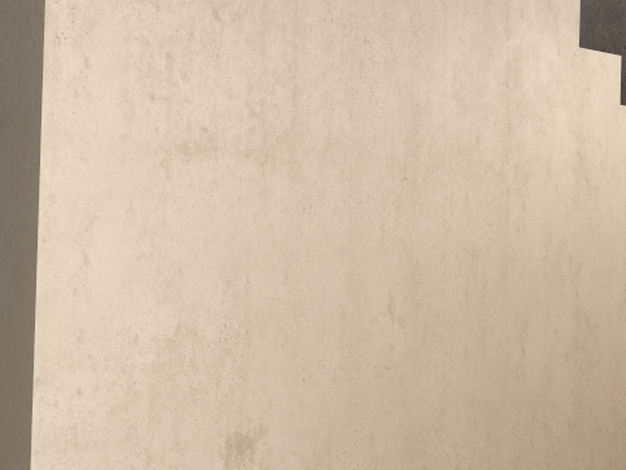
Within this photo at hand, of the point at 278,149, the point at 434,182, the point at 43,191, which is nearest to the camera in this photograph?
the point at 43,191

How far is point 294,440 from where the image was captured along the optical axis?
10.8 feet

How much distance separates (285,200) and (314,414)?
0.63 metres

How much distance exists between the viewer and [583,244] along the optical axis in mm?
4173

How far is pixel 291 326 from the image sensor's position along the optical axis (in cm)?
329

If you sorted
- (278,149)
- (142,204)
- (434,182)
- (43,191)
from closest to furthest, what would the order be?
(43,191), (142,204), (278,149), (434,182)

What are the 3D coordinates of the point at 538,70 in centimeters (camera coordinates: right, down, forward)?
(77, -56, 400)

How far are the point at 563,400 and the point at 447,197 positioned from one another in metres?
0.92

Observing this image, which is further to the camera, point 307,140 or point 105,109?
point 307,140

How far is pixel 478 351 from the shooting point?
3813 millimetres

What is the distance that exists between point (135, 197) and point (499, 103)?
1456 mm

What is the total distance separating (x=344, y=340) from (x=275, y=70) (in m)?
0.82

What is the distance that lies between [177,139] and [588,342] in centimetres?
189

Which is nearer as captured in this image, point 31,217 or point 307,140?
point 31,217

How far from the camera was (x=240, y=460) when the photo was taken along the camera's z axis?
10.4ft

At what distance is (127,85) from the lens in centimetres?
292

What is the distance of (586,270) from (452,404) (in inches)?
31.7

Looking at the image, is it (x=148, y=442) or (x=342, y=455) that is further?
(x=342, y=455)

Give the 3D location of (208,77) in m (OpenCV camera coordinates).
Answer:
(-0.28, -0.43, 3.09)

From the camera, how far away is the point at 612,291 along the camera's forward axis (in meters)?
4.29

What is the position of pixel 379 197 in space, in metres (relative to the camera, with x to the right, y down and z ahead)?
(0.20, -0.11, 3.51)

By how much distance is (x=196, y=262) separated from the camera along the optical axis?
3069mm

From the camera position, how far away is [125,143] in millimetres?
2919
